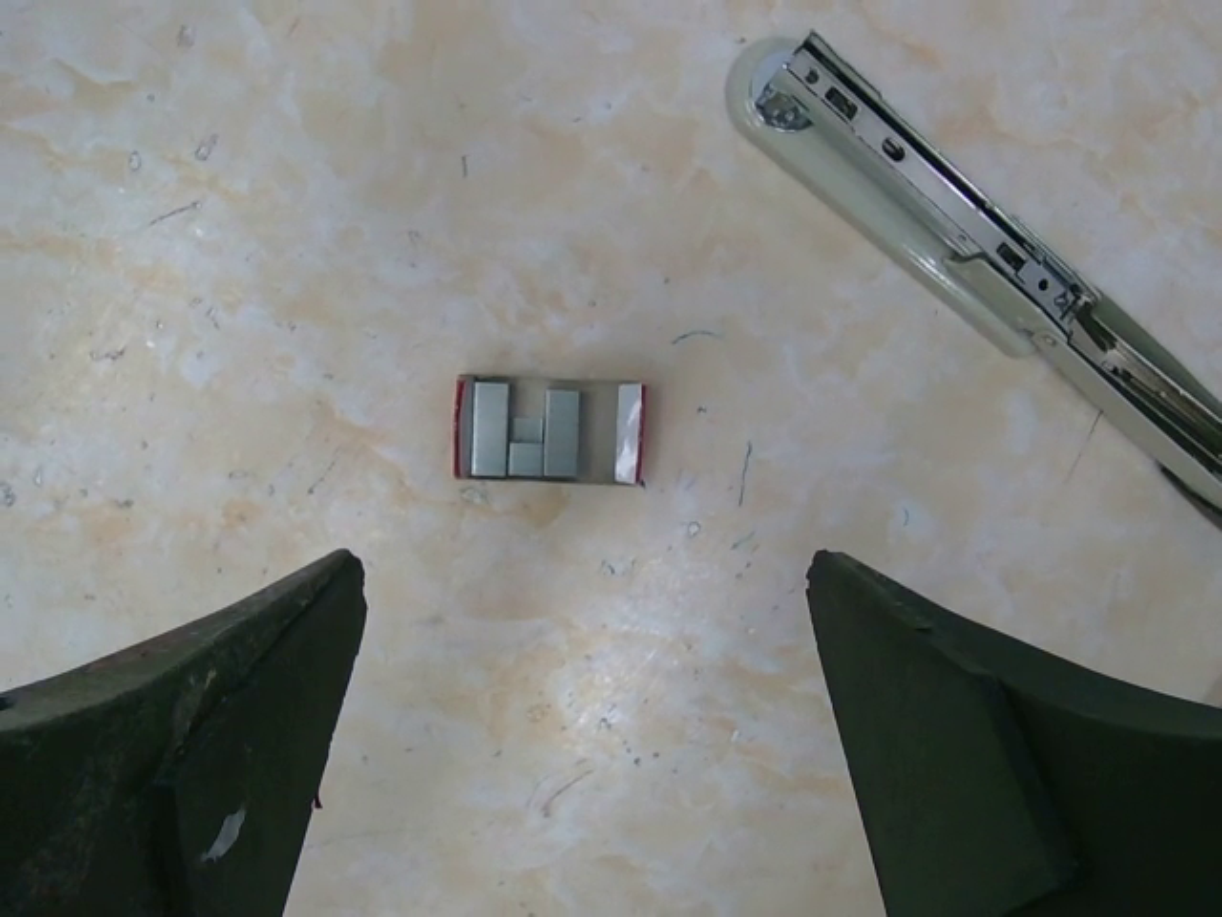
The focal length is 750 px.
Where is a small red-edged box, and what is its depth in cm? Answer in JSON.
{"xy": [575, 430], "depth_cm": 27.1}
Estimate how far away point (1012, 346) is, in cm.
28.3
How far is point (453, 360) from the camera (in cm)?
27.5
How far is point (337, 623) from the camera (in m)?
0.132
